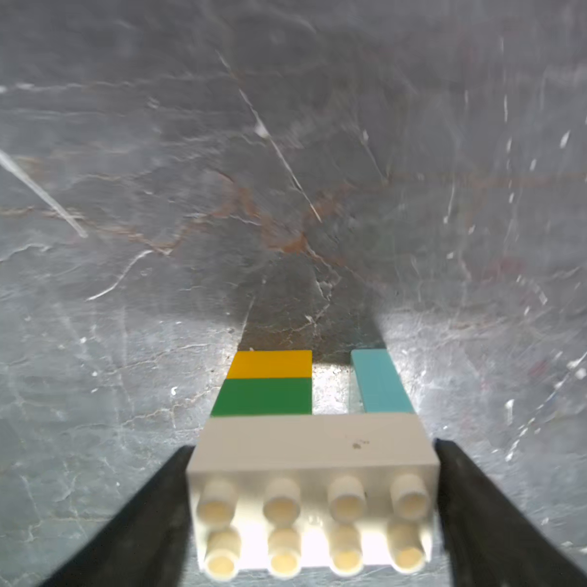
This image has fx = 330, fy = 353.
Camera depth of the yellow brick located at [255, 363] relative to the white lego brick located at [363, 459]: farther.
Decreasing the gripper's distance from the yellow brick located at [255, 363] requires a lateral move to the left.
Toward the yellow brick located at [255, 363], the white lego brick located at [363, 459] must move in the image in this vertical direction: up.
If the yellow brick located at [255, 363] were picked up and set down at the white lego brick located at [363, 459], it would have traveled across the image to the right.
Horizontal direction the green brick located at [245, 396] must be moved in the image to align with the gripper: right.
